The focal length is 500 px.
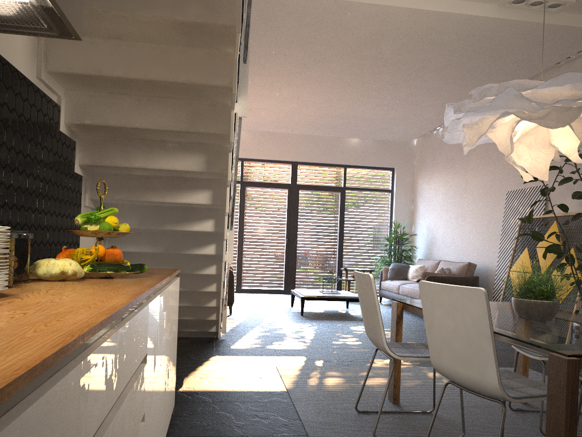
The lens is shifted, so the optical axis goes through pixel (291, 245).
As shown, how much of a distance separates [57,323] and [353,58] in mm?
5998

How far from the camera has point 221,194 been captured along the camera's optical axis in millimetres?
3302

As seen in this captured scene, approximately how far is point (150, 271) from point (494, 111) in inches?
78.1

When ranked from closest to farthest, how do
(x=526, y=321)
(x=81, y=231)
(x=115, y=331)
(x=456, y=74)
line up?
(x=115, y=331) < (x=81, y=231) < (x=526, y=321) < (x=456, y=74)

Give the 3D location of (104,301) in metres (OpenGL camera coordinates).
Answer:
(-0.49, -0.15, -1.33)

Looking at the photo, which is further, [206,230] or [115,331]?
[206,230]

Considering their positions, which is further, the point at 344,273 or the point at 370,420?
the point at 344,273

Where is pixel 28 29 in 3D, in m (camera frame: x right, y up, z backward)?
(-0.84, 0.69, -1.61)

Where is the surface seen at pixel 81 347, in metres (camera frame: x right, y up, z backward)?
(-0.40, -0.19, -0.95)

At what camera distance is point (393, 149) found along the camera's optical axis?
11.2 metres

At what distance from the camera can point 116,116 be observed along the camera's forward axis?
2.64 metres

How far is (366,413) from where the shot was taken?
10.6ft

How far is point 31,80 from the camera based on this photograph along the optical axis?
2.21 m

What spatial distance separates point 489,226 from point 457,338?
6.45 m

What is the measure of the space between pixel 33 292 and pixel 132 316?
0.33 meters

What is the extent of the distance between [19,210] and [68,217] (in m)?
0.68

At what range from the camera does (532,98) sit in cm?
244

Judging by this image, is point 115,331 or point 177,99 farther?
point 177,99

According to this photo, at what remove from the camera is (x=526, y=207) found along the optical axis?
707 cm

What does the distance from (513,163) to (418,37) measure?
327 centimetres

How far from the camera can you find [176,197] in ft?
10.7

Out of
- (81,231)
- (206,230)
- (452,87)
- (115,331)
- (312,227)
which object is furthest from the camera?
(312,227)

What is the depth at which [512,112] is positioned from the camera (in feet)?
8.20
